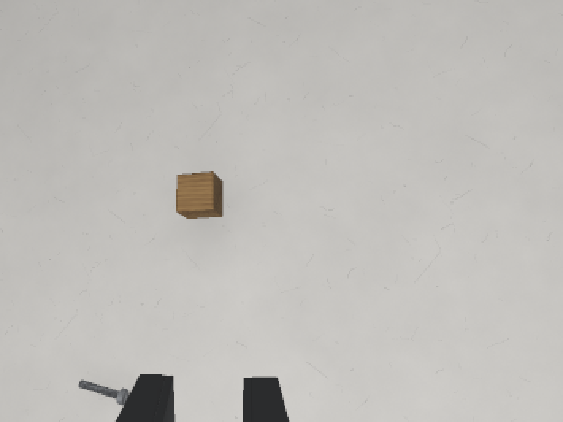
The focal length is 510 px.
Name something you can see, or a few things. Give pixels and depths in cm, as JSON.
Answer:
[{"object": "cube", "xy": [199, 195], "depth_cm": 36.0}, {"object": "bolt", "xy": [107, 391], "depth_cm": 35.8}]

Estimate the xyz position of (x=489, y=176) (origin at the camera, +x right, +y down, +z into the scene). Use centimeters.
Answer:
(14.1, -2.3, 36.1)

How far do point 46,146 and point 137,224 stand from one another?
113mm

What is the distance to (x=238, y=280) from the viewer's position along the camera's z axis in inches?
14.57

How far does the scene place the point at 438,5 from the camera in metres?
0.40

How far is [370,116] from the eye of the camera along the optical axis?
1.258ft

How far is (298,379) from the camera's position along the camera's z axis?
34.8 centimetres

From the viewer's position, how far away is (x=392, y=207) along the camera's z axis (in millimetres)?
366

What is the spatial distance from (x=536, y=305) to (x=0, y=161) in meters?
0.43

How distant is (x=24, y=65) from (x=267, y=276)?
0.29 meters

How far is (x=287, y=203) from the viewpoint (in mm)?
378

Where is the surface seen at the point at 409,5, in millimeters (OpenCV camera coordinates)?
(96, -155, 399)

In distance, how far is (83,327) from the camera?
1.245 feet

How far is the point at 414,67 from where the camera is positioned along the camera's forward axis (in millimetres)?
387
